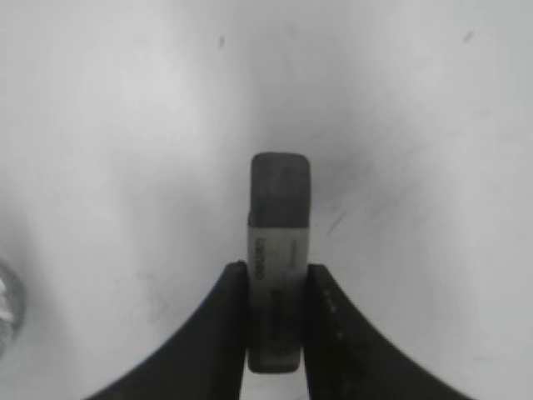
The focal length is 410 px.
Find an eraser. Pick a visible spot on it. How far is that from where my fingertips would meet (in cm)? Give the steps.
Where the fingertips would meet: at (275, 306), depth ≈ 12.0 cm
Eraser: at (281, 192), depth ≈ 10.4 cm
Ahead = object depth - fingertip depth = 10.4 - 12.0 = -1.6 cm
Right of the fingertips ≈ 0.1 cm
Down from the fingertips ≈ -3.4 cm
Straight-line distance = √(ahead² + right² + down²) = √((-1.6)² + 0.1² + (-3.4)²) = 3.8 cm
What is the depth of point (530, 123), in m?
0.20
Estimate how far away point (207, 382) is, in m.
0.07
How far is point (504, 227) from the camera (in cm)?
21.1
